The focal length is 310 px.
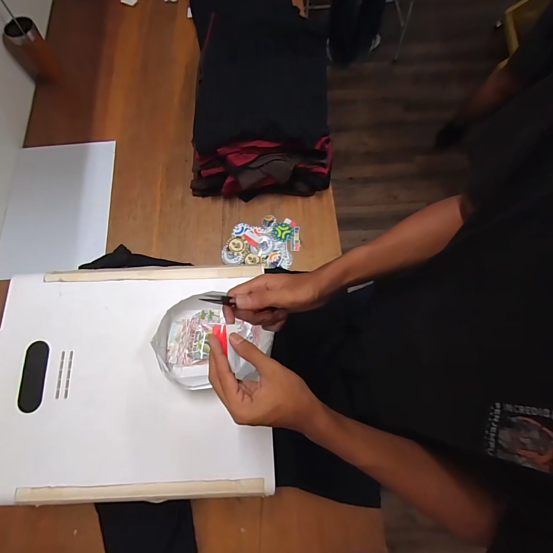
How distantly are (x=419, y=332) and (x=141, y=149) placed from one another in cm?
86.9

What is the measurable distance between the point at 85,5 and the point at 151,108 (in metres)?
0.45

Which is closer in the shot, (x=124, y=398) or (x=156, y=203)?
(x=124, y=398)

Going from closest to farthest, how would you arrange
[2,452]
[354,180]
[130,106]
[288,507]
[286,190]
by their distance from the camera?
[2,452] < [288,507] < [286,190] < [130,106] < [354,180]

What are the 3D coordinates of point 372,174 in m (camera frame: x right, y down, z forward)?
(0.536, -0.582, 1.824)

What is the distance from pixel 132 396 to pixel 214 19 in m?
1.03

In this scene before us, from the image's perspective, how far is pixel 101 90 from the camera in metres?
1.00

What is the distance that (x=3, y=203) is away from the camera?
777 mm

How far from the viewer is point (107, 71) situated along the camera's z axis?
98.1cm

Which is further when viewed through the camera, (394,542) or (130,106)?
(394,542)

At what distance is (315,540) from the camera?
1.915 ft

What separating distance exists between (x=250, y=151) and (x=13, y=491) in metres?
0.80

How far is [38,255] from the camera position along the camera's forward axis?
815 millimetres

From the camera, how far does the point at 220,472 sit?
48.3 cm

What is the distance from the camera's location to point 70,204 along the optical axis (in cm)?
86.1

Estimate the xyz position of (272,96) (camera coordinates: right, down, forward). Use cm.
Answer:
(-2.5, -74.1, 129.4)

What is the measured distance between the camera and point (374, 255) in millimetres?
431

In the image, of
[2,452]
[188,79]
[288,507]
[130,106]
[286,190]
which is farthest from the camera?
[188,79]

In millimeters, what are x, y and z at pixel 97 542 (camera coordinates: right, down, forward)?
(-365, 543, 572)

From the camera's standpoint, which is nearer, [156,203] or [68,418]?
[68,418]

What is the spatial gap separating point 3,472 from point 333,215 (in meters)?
0.86

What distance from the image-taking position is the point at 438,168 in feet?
6.13

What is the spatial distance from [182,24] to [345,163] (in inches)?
42.49
